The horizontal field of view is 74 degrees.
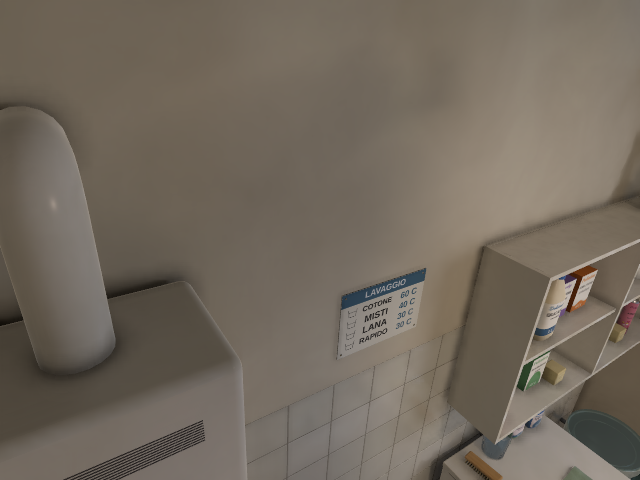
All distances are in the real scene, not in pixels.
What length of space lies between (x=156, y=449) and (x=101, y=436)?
0.086m

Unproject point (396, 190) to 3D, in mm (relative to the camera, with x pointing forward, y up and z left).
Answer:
(1045, 121, -188)

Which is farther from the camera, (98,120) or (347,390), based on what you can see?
(347,390)

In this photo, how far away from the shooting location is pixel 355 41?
2.688 feet

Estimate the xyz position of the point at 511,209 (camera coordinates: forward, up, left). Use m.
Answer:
(1.369, 0.098, -0.616)

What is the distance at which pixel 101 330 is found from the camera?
583 mm

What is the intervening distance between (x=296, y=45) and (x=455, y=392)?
4.464 ft

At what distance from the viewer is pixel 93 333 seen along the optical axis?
570 mm

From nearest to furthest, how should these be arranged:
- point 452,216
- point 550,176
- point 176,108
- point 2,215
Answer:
point 2,215 → point 176,108 → point 452,216 → point 550,176

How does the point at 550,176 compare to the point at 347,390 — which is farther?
the point at 550,176

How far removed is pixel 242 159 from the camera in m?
0.789

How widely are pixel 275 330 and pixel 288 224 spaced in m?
0.271

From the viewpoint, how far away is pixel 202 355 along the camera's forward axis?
61.6 centimetres

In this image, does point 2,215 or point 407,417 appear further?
point 407,417

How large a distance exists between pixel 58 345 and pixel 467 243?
1104mm

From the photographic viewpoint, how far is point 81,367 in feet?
1.885

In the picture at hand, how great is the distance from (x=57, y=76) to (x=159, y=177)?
20.0cm

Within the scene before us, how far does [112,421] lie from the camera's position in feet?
1.734

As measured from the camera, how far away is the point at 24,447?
1.581 ft

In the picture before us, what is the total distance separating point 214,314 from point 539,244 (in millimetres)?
1060

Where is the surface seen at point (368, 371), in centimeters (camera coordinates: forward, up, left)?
(128.9, -39.8, -14.7)

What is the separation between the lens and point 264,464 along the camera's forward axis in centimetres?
119.1

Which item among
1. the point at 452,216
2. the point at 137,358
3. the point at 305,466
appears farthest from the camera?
the point at 305,466
